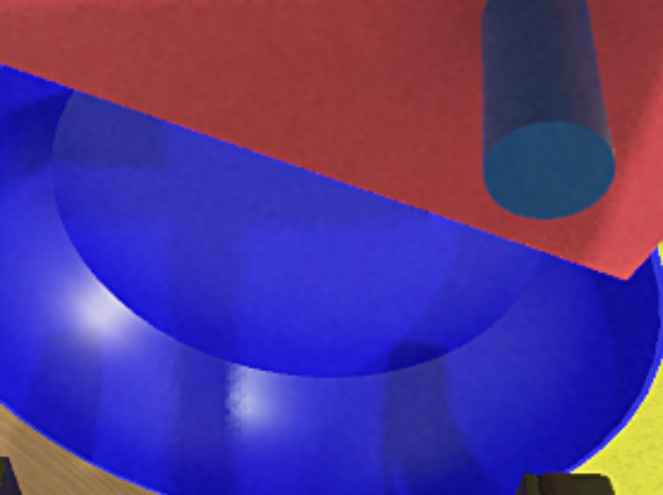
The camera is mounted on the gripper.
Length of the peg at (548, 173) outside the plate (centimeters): 2
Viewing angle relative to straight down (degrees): 45
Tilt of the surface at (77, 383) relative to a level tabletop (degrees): 66
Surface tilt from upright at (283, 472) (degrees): 20
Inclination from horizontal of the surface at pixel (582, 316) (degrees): 55
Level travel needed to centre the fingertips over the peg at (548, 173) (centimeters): 7
